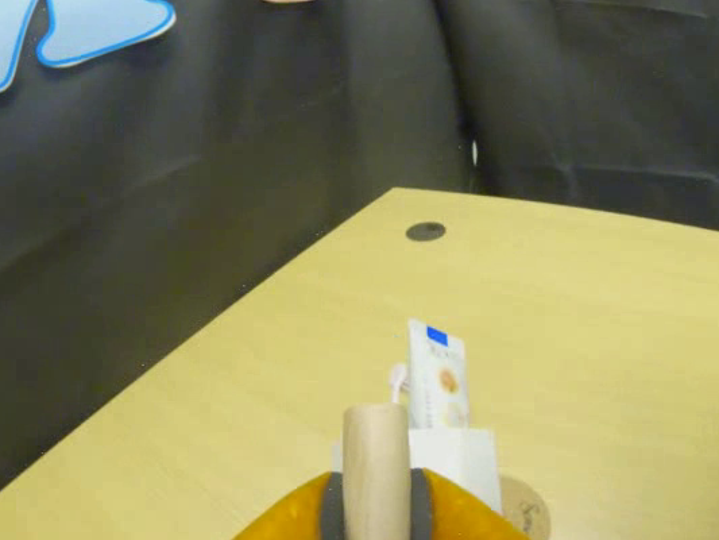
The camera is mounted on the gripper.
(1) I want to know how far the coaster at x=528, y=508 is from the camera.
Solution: 22.9 cm
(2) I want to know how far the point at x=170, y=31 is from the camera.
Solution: 43.2 cm
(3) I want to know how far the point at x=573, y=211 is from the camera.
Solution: 59.1 cm
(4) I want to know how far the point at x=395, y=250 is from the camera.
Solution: 57.3 cm
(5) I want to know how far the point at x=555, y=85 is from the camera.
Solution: 75.9 cm
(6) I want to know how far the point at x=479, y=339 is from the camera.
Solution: 39.4 cm
